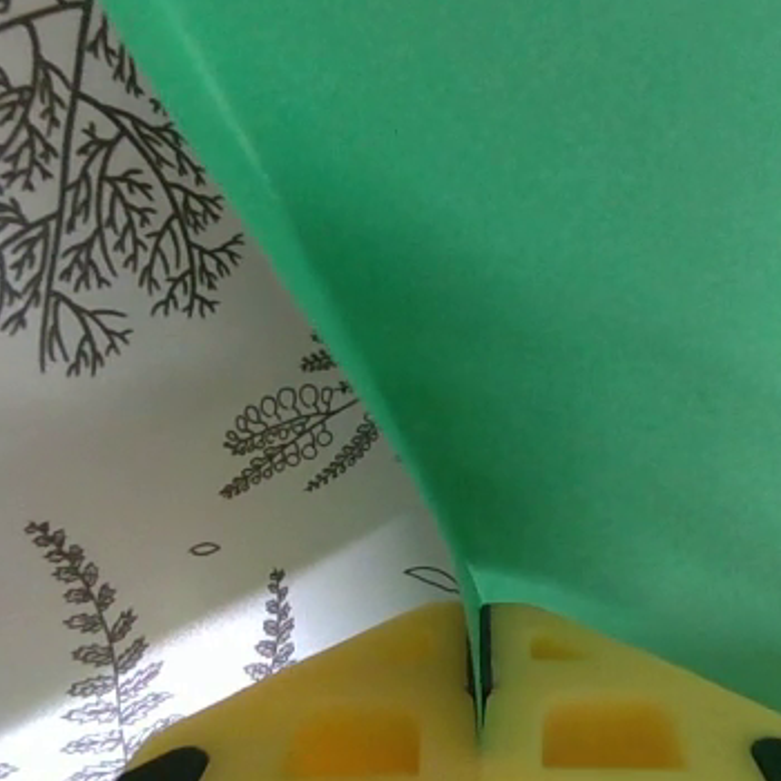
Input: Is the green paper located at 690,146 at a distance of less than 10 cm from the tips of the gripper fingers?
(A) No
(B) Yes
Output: B
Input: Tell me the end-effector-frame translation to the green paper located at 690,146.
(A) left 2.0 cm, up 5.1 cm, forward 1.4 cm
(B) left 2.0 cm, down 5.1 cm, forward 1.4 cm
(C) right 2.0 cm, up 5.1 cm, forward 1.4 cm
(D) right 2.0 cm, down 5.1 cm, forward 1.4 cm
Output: C
